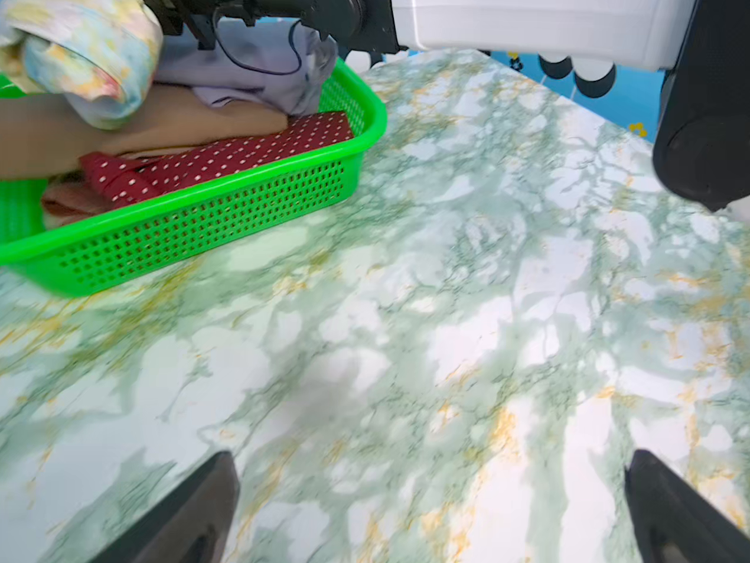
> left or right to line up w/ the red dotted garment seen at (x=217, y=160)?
Left, as far as I can tell.
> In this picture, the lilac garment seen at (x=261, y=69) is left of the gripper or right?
Left for the lilac garment seen at (x=261, y=69).
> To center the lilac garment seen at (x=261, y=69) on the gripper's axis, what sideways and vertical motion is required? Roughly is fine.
You'd move 7 in left and 2 in up.
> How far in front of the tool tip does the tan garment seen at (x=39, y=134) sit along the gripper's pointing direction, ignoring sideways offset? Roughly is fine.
Approx. 11 in.
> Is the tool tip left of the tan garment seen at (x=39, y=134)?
no
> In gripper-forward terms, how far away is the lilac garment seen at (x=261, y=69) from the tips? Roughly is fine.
The lilac garment seen at (x=261, y=69): 15 in.
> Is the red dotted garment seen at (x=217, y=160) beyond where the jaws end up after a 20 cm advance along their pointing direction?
yes
